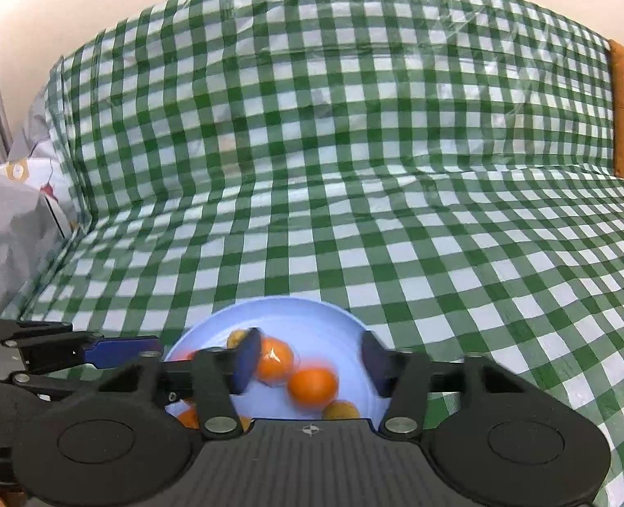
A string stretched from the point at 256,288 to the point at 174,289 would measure 0.115 meters.
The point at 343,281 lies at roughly 0.339 meters from the camera.
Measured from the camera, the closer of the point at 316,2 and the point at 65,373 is the point at 65,373.
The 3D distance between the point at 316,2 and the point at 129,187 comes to 0.520 meters.
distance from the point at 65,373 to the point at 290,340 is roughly 0.277 meters
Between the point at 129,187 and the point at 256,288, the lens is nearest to the point at 256,288.
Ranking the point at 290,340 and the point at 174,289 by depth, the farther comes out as the point at 174,289.
